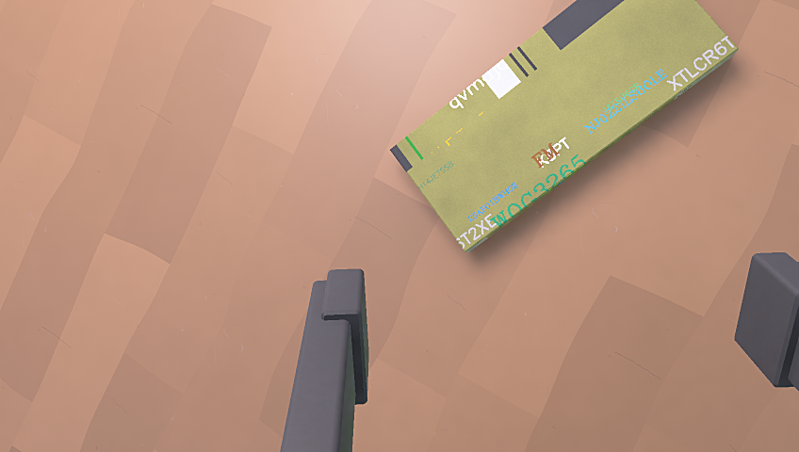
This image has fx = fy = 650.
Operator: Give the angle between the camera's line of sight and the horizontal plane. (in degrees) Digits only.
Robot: 76
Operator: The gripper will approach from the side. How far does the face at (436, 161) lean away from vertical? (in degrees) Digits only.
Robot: 90
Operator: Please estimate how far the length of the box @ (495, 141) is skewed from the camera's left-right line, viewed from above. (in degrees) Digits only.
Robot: 37
